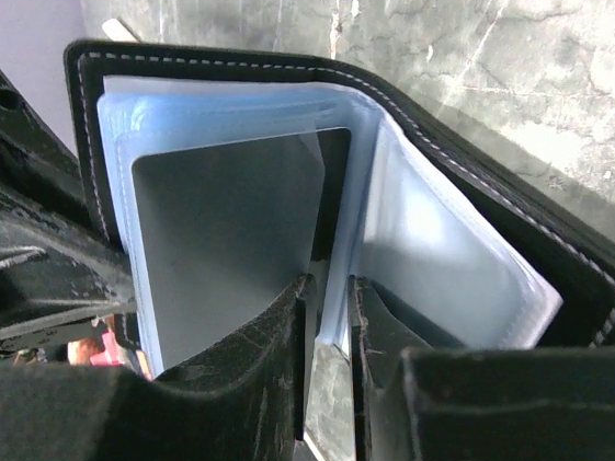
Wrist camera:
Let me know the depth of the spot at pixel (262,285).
0.136 m
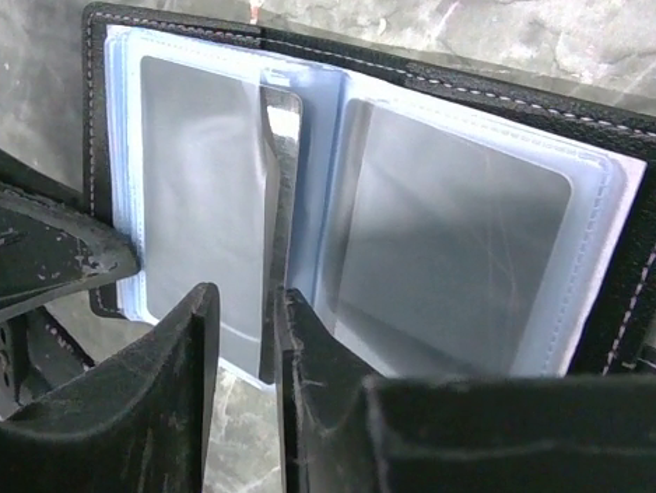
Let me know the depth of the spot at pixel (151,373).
0.087 m
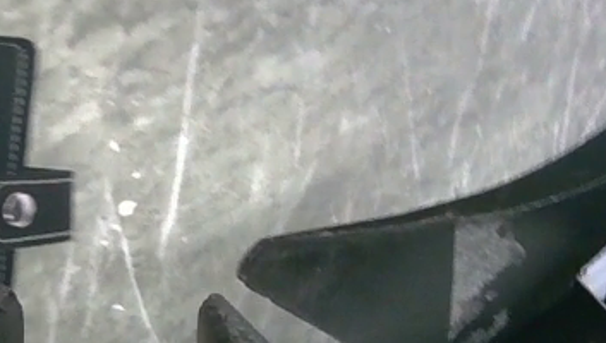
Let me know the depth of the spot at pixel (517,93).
0.546 m
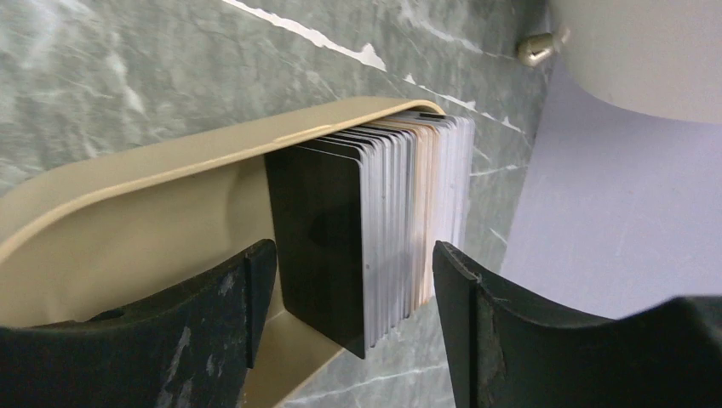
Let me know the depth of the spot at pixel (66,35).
0.102 m
